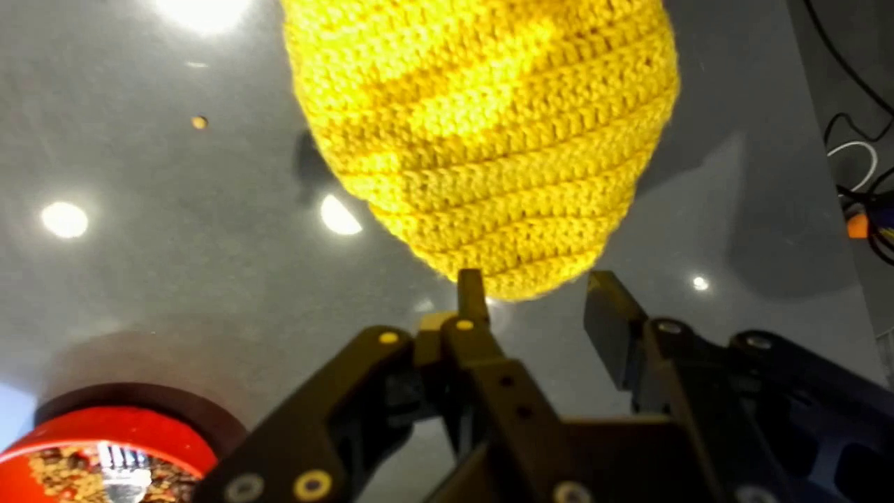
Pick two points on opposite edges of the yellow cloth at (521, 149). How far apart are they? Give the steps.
Real size ≈ 12.0 cm
Edge pixels: (320, 149), (653, 149)
Apparent size = 653 - 320 = 333 px
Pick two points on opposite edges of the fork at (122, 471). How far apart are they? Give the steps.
Real size ≈ 2.7 cm
Edge pixels: (102, 475), (148, 467)
Apparent size = sqrt((148 - 102)^2 + (475 - 467)^2) = 47 px
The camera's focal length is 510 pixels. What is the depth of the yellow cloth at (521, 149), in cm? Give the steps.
Depth = focal length * real size / apparent size = 510 * 12.0 / 333 = 18.4 cm
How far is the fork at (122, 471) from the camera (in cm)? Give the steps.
Depth = focal length * real size / apparent size = 510 * 2.7 / 47 = 29.3 cm
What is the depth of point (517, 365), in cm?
10.2
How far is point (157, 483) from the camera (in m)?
0.32
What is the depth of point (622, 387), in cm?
14.3
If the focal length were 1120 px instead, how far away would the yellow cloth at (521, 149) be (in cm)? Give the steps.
Depth = focal length * real size / apparent size = 1120 * 12.0 / 333 = 40.4 cm
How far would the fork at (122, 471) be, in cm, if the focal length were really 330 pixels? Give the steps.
Depth = focal length * real size / apparent size = 330 * 2.7 / 47 = 19.0 cm
